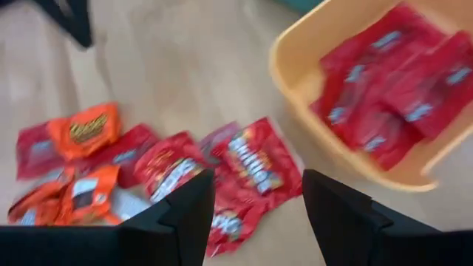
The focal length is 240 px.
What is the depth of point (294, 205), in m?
0.223
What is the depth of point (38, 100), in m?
0.314
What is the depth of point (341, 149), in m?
0.151
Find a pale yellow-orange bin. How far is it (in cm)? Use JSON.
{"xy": [341, 18], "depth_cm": 21.5}
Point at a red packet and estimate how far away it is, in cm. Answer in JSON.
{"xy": [171, 162], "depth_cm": 23.4}
